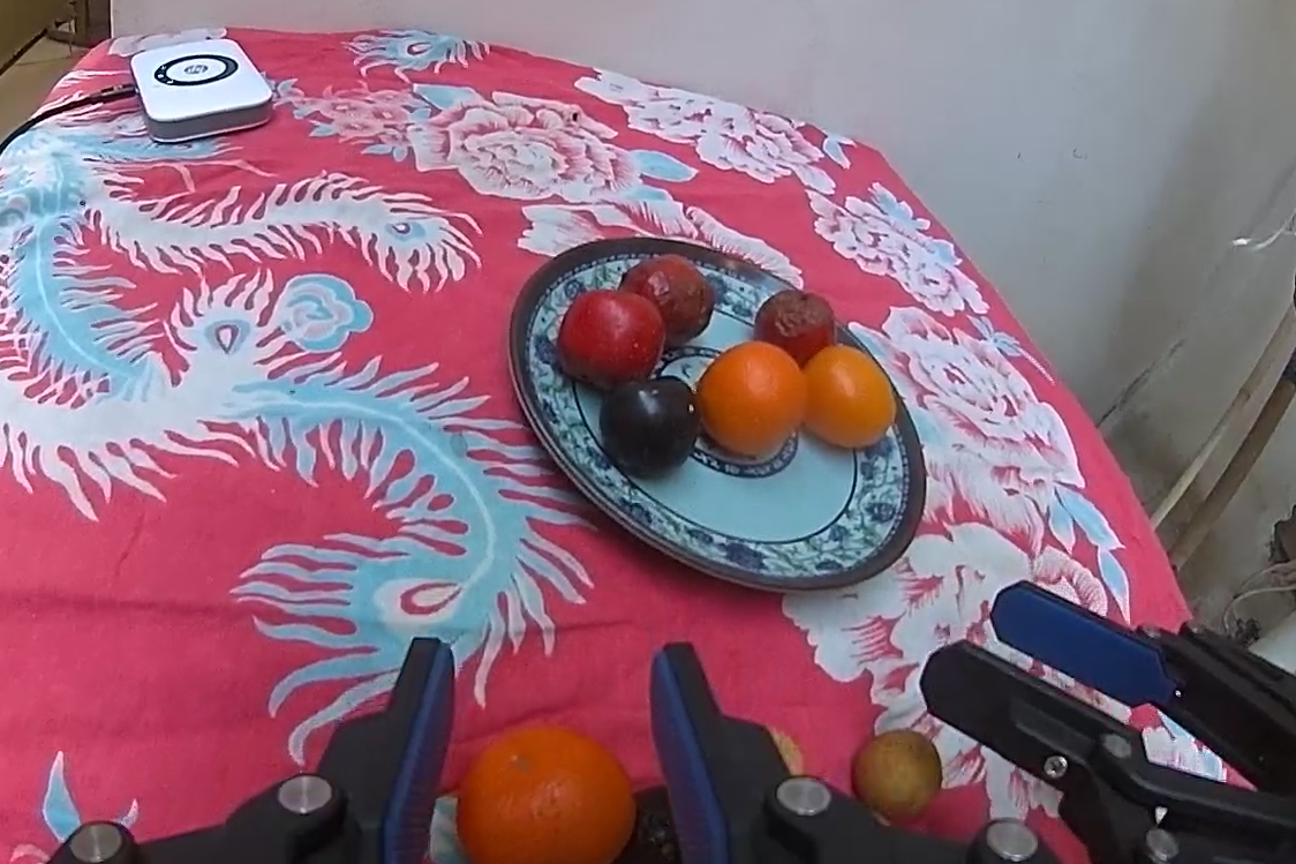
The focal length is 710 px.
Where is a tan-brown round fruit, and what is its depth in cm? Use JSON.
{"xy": [899, 766], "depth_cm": 14.7}
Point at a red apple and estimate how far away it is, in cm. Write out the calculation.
Position in the image: (611, 333)
Opposite edges: (560, 328), (662, 350)
Size in pixels = sqrt((662 - 560)^2 + (350 - 328)^2) = 104 px
True size ≈ 3.0 cm
Depth = focal length * true size / size in pixels = 710 * 3.0 / 104 = 20.5 cm
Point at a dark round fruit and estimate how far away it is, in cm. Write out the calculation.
Position in the image: (649, 422)
Opposite edges: (600, 437), (698, 417)
Size in pixels = sqrt((698 - 600)^2 + (437 - 417)^2) = 100 px
True size ≈ 2.7 cm
Depth = focal length * true size / size in pixels = 710 * 2.7 / 100 = 19.2 cm
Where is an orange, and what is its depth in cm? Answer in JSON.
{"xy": [548, 802], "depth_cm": 11.6}
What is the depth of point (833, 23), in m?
0.385
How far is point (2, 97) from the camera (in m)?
1.230
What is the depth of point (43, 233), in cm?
19.9
